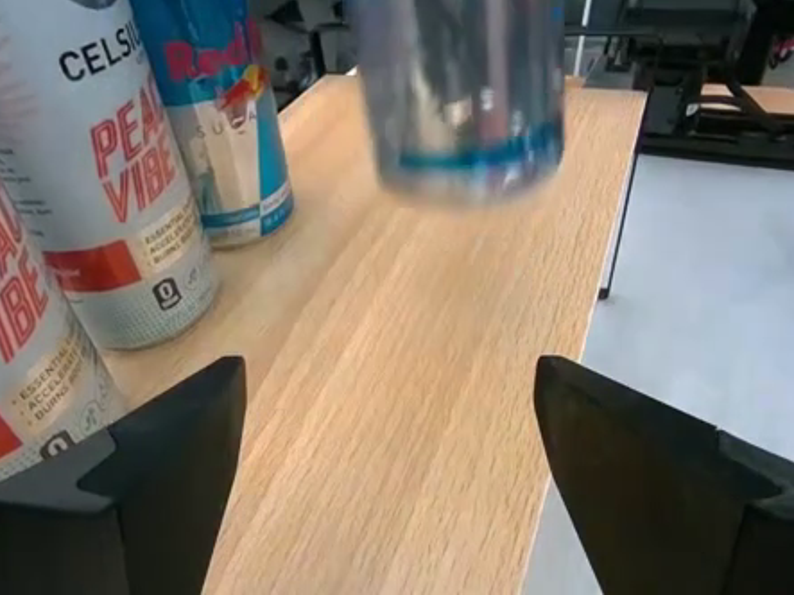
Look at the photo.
TCP aim correction toward the blue Red Bull can @ (210, 95) = 0.053 metres left, 0.046 metres up
